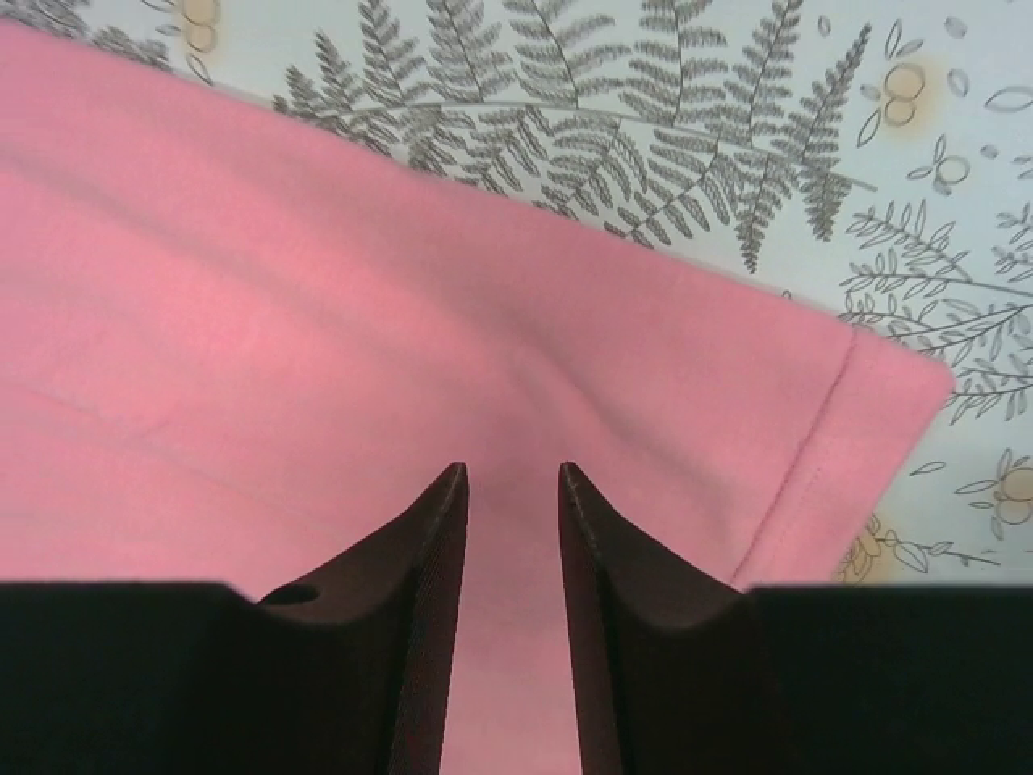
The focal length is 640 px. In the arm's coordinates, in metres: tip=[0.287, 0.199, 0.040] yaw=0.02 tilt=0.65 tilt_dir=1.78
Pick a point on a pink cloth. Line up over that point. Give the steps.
Pink cloth: at (263, 323)
Where the gripper would land: (531, 430)
Error right in the image ≈ -0.080 m
Error up in the image ≈ 0.031 m
Image right, in the arm's axes = (cos(yaw), sin(yaw)) = (cos(0.02), sin(0.02)) = (1.000, 0.020)
Image up, in the arm's axes = (-sin(yaw), cos(yaw)) = (-0.020, 1.000)
Move = error right * image right + error up * image up = -0.080 * (1.000, 0.020) + 0.031 * (-0.020, 1.000) = (-0.081, 0.029) m
Target = tip + move = (0.287, 0.199) + (-0.081, 0.029) = (0.206, 0.228) m
Length of the move = sqrt((-0.081)^2 + 0.029^2) = 0.086 m
Lined up before moving (within 0.02 m)? 0.086 >= 0.02, so no
